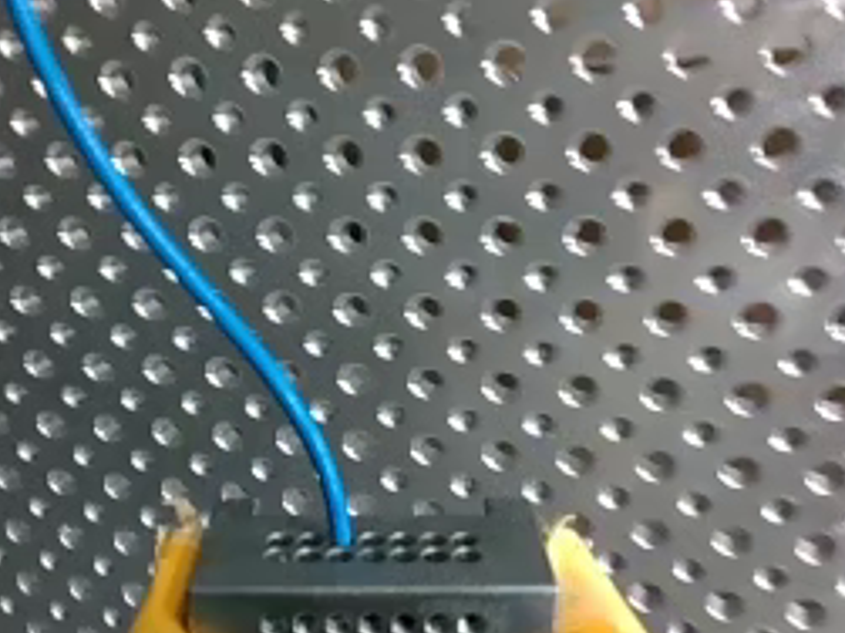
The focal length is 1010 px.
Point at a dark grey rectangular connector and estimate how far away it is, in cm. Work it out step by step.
Pixel: (415, 601)
Edge pixels: (193, 585), (553, 585)
Apparent span = 553 − 193 = 360 px
Actual span ≈ 4.0 cm
Depth = focal length × actual span / apparent span = 1010 × 4.0 / 360 = 11.2 cm
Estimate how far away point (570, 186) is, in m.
0.241
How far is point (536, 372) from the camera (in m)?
0.262
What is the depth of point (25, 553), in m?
0.340
